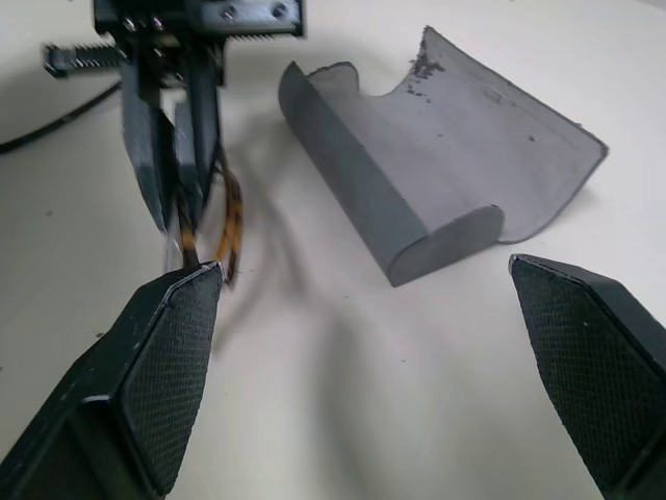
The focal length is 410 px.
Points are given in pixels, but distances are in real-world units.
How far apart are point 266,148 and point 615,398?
213 millimetres

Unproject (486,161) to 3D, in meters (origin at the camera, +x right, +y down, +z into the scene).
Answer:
(0.090, -0.049, 0.232)

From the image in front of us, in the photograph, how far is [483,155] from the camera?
0.772 ft

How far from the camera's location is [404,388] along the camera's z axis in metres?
0.147

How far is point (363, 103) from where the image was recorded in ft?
0.895

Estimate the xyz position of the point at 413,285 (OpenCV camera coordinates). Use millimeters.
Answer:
(37, 16, 179)

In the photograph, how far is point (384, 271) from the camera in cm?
17.4

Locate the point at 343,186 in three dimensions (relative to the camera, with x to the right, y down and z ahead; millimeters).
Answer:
(7, -29, 194)

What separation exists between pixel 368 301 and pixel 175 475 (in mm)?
114

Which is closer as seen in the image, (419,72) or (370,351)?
(370,351)

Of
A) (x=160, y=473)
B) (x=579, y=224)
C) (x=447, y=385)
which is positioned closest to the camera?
(x=160, y=473)

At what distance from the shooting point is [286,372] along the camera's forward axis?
0.152 meters

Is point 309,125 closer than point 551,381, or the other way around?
point 551,381

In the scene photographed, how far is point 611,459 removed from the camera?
0.066m

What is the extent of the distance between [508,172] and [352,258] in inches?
4.14

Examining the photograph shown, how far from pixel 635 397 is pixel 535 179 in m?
0.180

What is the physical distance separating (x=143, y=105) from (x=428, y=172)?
148mm

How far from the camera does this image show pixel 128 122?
15.4 centimetres

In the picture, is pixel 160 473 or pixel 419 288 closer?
pixel 160 473

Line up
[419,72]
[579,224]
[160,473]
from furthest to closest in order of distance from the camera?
[419,72] > [579,224] > [160,473]

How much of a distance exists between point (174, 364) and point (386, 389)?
0.311ft

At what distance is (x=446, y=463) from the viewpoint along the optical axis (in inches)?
5.02

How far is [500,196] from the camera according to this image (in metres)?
0.213
